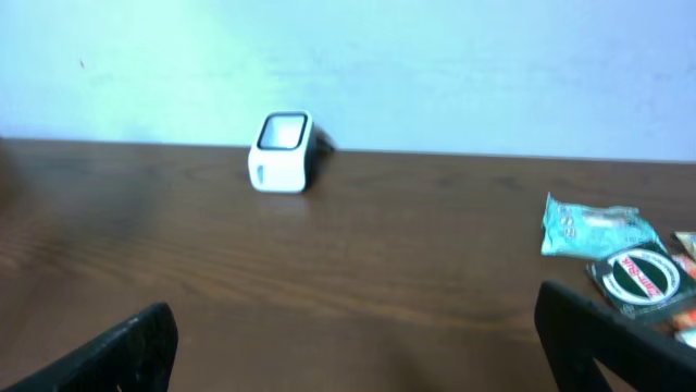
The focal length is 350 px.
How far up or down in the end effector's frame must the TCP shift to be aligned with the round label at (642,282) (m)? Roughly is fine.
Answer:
0.14 down
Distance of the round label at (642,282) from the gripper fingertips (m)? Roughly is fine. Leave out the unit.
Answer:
0.37
